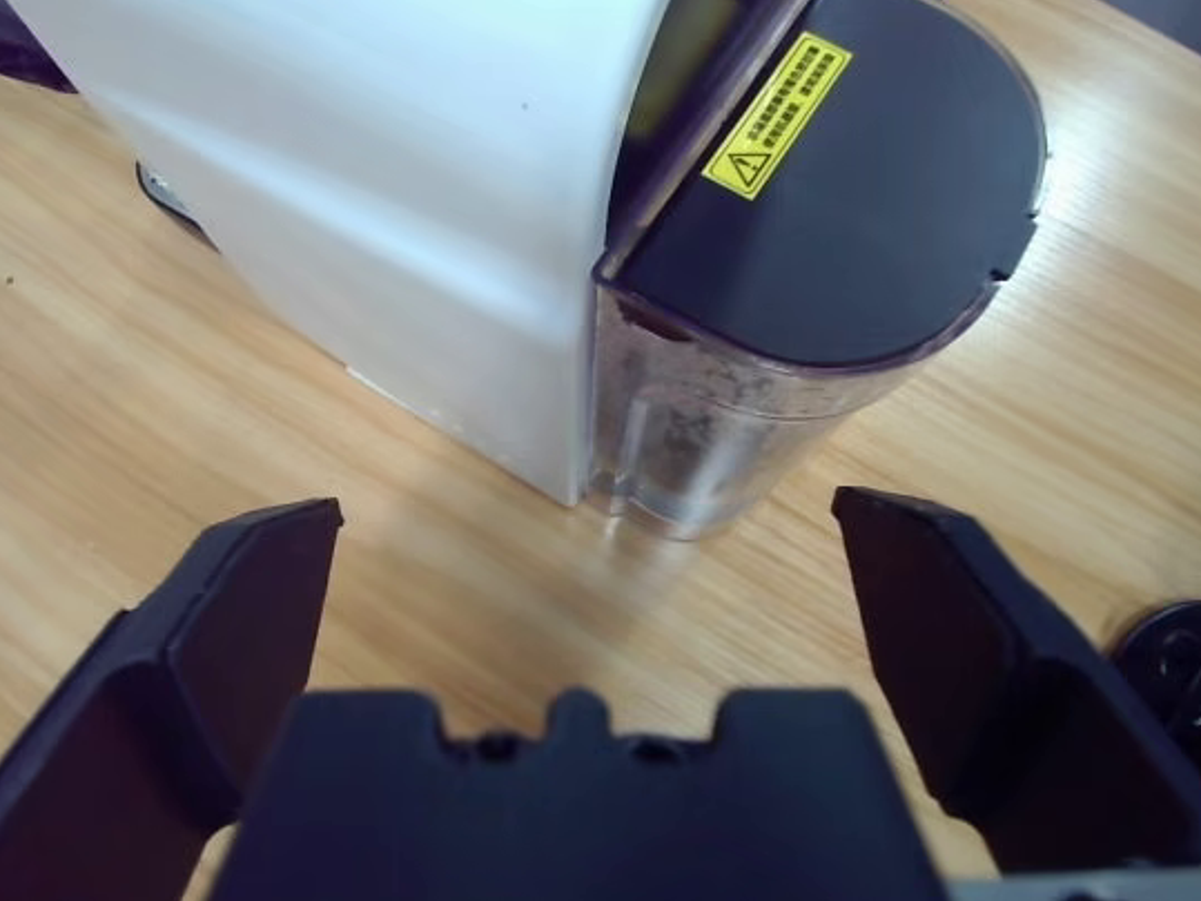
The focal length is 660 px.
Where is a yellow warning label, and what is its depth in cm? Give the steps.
Pixel: (776, 117)
Edge pixels: (755, 99), (800, 132)
Size in the image = sqrt((800 - 755)^2 + (132 - 99)^2) = 56 px
Actual size: about 1.2 cm
Depth = focal length * actual size / size in the image = 660 * 1.2 / 56 = 14.1 cm
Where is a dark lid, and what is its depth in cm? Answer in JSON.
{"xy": [847, 183], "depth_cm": 13.6}
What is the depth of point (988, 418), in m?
0.305
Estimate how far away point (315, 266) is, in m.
0.208
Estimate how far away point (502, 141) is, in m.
0.118
